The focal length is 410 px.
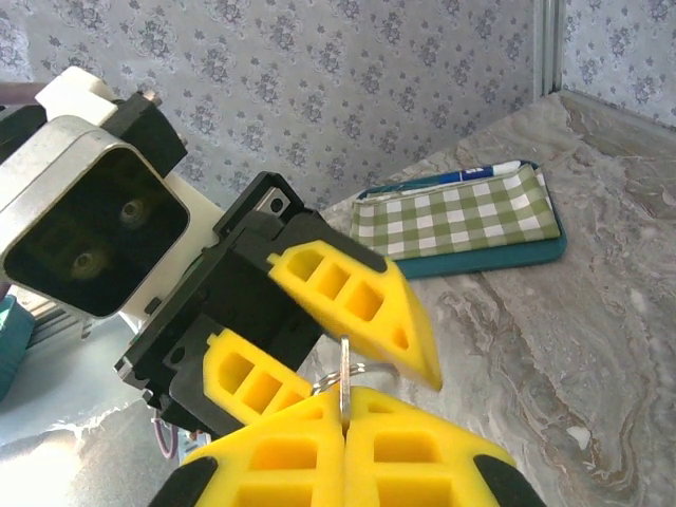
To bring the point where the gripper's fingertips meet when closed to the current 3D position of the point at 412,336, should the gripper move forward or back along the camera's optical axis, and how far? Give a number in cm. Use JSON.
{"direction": "forward", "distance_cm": 2.3}

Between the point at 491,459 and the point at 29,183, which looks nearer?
the point at 491,459

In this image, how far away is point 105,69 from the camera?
581 millimetres

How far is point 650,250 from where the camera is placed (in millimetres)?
506

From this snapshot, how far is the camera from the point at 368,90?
0.733m

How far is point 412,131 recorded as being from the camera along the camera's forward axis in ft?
2.674

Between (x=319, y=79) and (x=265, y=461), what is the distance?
0.704 meters

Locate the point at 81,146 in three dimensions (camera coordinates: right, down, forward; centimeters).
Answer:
(-6.5, -2.7, 10.3)

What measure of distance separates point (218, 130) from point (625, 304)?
2.069ft

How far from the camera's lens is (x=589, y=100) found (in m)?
0.752

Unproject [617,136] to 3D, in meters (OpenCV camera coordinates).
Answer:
(0.451, -0.190, 0.663)

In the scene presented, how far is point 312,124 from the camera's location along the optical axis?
0.734 metres

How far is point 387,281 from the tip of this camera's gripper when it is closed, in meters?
0.045

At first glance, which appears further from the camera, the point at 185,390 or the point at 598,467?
the point at 598,467

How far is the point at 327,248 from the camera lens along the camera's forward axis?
0.136 metres

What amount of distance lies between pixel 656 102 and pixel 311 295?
30.94 inches

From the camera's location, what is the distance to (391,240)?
65.2cm

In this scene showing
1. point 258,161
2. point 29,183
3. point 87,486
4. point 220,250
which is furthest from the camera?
point 258,161

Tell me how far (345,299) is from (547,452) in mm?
380

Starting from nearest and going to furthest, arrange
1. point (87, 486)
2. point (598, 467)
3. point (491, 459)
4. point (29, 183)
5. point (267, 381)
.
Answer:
point (491, 459) → point (29, 183) → point (267, 381) → point (598, 467) → point (87, 486)

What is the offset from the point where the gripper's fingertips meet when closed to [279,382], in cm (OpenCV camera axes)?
(-1.9, 0.4, 3.1)

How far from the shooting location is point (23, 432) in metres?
0.632

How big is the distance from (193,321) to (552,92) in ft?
3.034

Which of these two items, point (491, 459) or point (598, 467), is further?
point (598, 467)

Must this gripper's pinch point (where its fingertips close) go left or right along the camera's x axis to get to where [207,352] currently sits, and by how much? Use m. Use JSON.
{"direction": "left", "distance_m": 0.043}

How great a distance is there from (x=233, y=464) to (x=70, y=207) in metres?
0.078

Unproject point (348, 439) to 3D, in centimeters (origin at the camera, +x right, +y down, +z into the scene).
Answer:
(0.1, 3.1, 6.8)
